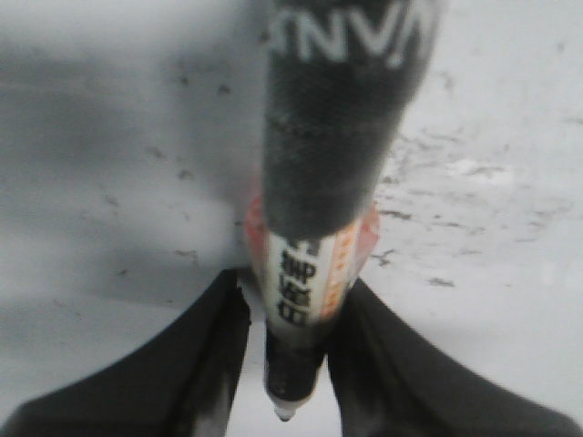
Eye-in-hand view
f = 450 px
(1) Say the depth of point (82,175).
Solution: Approximately 3.9 inches.
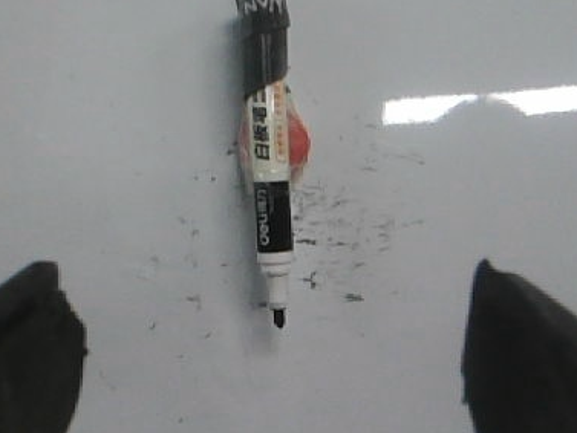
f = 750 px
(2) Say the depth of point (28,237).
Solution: Approximately 13.0 inches.
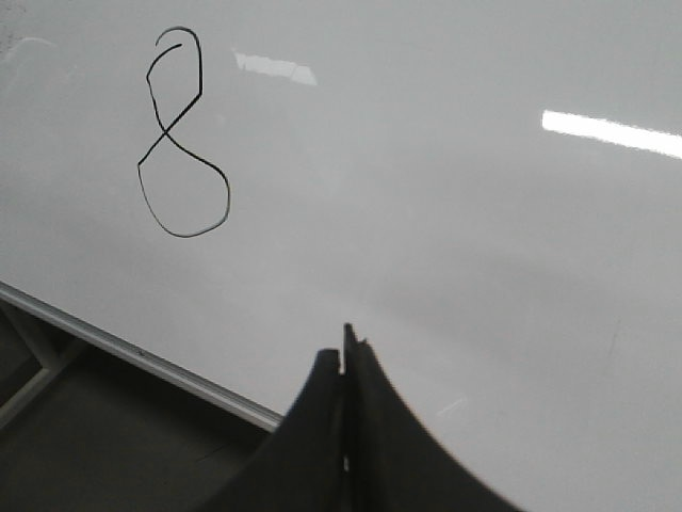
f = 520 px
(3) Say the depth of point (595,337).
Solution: Approximately 13.0 inches.
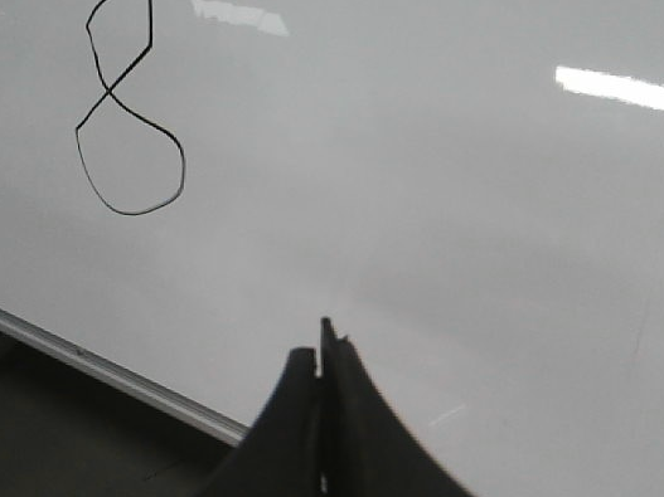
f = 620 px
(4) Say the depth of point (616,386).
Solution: Approximately 13.5 inches.
